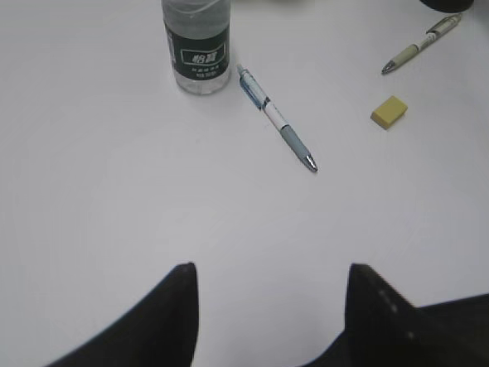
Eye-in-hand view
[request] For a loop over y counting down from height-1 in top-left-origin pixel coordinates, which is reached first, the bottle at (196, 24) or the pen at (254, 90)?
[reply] The pen
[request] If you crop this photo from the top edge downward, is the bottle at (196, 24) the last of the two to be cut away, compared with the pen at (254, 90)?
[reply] No
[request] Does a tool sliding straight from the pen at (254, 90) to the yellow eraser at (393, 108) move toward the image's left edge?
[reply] No
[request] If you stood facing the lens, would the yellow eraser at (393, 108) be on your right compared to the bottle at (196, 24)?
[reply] No
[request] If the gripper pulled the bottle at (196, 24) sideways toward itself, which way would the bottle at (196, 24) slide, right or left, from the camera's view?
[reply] Right
